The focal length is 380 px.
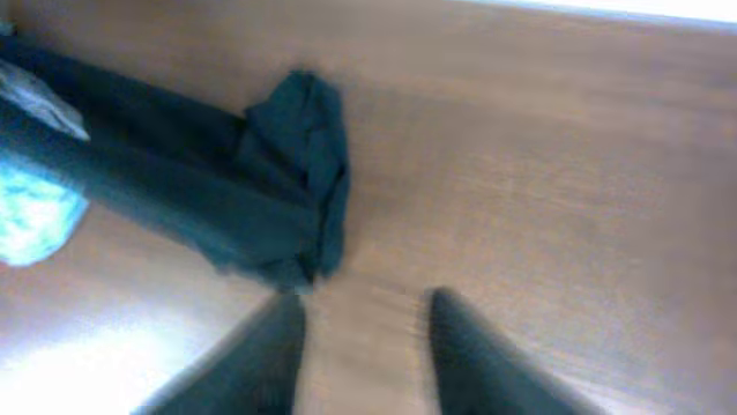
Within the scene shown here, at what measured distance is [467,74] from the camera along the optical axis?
45.1 centimetres

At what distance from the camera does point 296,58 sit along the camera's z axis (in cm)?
49.2

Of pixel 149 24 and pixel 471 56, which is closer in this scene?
pixel 471 56

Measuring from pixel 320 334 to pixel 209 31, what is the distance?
1.440 ft

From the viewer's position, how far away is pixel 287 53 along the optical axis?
49.6cm

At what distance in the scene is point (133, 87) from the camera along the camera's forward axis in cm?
51.5

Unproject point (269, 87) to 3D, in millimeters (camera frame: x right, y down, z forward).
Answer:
(-129, -158, 490)

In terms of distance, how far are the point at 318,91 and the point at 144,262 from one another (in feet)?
1.001

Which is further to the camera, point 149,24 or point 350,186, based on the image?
point 149,24

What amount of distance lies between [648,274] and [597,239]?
57 millimetres

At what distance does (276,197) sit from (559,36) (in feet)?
1.254

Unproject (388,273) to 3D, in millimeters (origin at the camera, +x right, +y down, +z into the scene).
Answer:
(23, 73, 417)

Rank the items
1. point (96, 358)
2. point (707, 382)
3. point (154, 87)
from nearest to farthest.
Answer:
point (707, 382)
point (96, 358)
point (154, 87)

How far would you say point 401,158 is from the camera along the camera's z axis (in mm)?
442

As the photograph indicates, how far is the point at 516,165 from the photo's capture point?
16.52 inches

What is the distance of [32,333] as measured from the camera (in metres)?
0.470

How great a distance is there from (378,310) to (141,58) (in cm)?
48.7

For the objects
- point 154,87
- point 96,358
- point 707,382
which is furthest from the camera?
point 154,87

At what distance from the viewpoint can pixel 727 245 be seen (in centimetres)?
37.2

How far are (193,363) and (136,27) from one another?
1.587 feet

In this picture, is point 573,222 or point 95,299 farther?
point 95,299

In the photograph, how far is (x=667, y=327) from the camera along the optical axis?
36.6 cm

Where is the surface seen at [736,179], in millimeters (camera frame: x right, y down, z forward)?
(376, -28, 383)
